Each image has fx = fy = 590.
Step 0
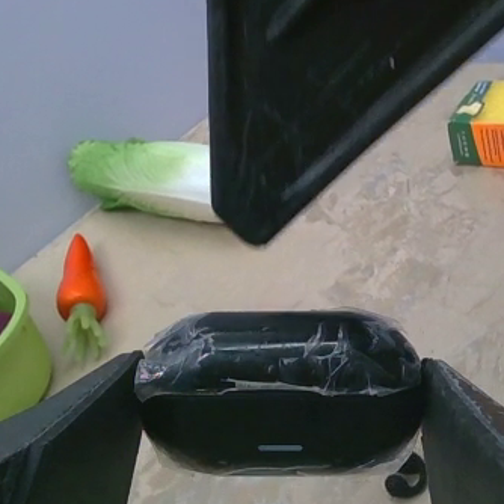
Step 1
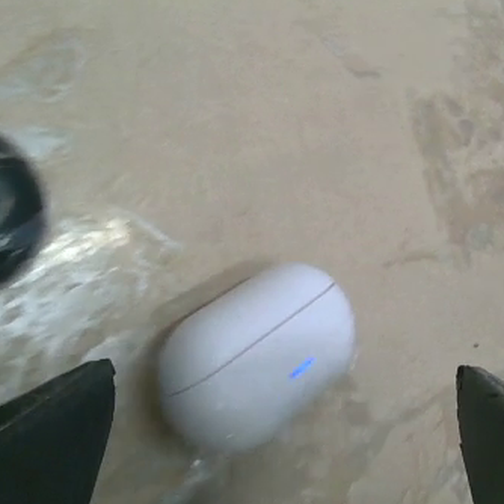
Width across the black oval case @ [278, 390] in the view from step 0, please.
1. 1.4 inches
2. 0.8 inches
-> 1. 1.4 inches
